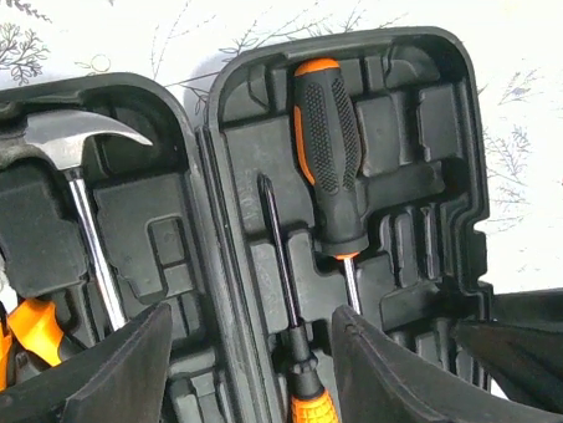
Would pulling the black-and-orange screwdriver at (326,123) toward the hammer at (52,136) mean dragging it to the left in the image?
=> Yes
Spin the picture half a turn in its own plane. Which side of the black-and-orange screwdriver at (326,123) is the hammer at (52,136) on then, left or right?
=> Right
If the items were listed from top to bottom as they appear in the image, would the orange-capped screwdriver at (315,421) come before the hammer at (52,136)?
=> No
